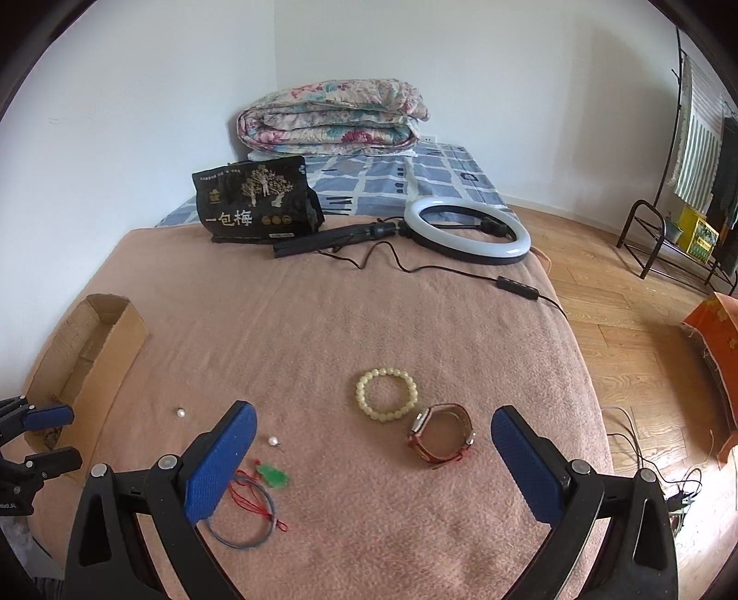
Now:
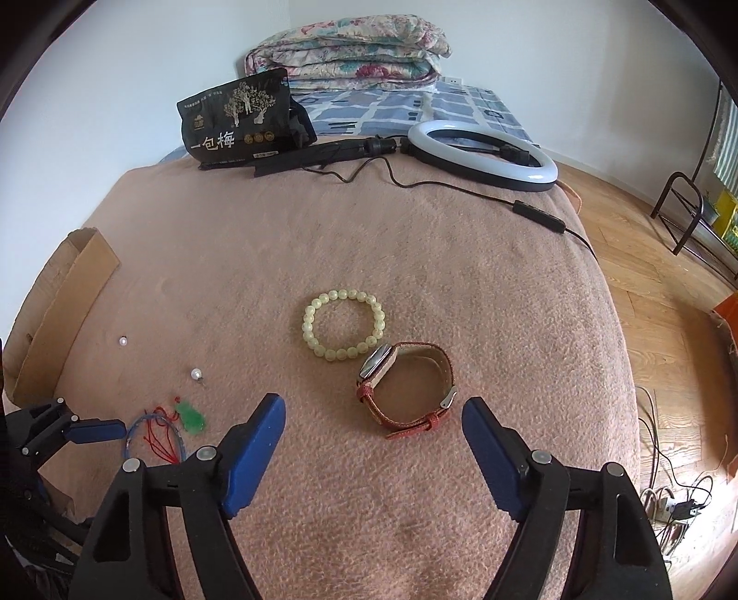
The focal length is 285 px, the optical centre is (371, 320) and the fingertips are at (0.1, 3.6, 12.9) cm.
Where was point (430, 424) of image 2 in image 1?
[461, 456]
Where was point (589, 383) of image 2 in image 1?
[563, 414]
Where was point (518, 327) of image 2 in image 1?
[508, 383]
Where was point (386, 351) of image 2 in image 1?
[426, 412]
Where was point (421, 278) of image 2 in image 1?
[436, 354]
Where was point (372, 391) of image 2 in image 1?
[420, 439]
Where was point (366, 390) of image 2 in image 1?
[417, 439]
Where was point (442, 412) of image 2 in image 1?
[468, 447]
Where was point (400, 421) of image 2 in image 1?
[442, 456]
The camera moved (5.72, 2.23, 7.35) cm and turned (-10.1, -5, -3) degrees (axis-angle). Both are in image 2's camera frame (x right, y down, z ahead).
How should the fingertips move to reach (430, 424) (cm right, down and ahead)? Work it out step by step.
Match in image 1: (461, 456)
Lens distortion: too large to triangulate
Depth ≈ 14.7 cm
Right of the camera ≈ 3.3 cm
Down from the camera ≈ 5.7 cm
Offset = (right, down, depth) - fingertips = (3.3, 5.7, 14.7) - (0.1, 3.6, 12.9) = (3.2, 2.1, 1.8) cm
Is that point where the fingertips would close? no
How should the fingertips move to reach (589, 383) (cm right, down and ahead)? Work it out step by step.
Match in image 1: (563, 414)
Lens distortion: too large to triangulate
Depth ≈ 16.8 cm
Right of the camera ≈ 16.9 cm
Down from the camera ≈ 4.9 cm
Offset = (right, down, depth) - fingertips = (16.9, 4.9, 16.8) - (0.1, 3.6, 12.9) = (16.8, 1.3, 3.9) cm
Is that point where the fingertips would close? no
